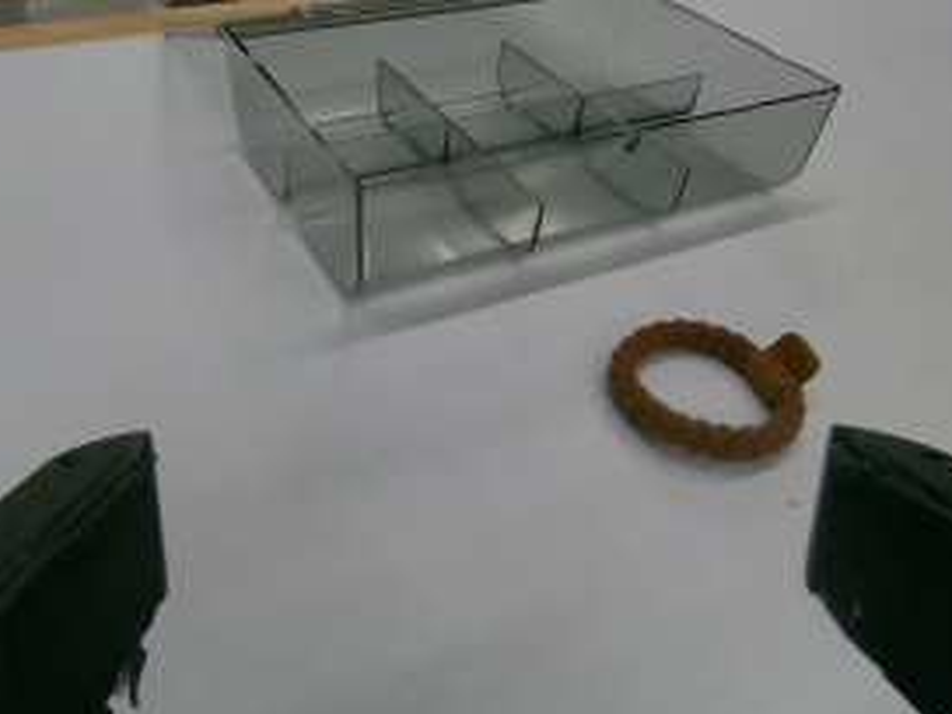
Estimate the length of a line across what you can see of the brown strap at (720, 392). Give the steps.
Physical size ≈ 5.1 cm
Endpoints: (612, 379), (803, 402)
Size in the image = √((803 − 612)² + (402 − 379)²) = 192 px
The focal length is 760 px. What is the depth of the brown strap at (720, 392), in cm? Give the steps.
Distance from the camera = focal length × physical size ÷ size in the image = 760 × 5.1 ÷ 192 = 20.2 cm
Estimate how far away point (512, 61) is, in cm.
31.8
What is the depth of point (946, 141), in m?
0.334
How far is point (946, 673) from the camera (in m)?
0.075
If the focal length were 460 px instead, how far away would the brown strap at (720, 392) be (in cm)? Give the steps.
Distance from the camera = focal length × physical size ÷ size in the image = 460 × 5.1 ÷ 192 = 12.2 cm
